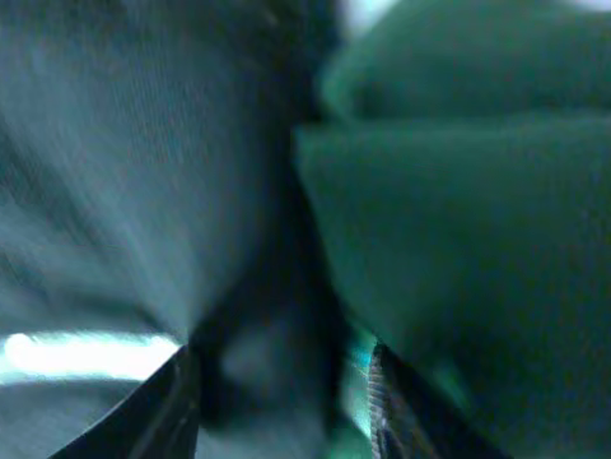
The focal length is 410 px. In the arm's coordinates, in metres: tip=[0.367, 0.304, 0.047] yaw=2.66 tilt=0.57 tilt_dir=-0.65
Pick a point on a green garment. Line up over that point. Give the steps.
Green garment: pixel (498, 160)
Where the gripper would land: (315, 349)
Gap right in the picture ≈ 0.034 m
Gap up in the picture ≈ 0.050 m
Picture right, in the arm's axes = (cos(yaw), sin(yaw)) = (cos(2.66), sin(2.66)) = (-0.886, 0.463)
Picture up, in the arm's axes = (-sin(yaw), cos(yaw)) = (-0.463, -0.886)
Move = gap right * picture right + gap up * picture up = 0.034 * (-0.886, 0.463) + 0.050 * (-0.463, -0.886) = (-0.053, -0.029) m
Goal = tip + move = (0.367, 0.304) + (-0.053, -0.029) = (0.314, 0.275) m
Distance to move = sqrt((-0.053)^2 + (-0.029)^2) = 0.060 m
Lined up before moving (within 0.02 m)? 0.060 >= 0.02, so no
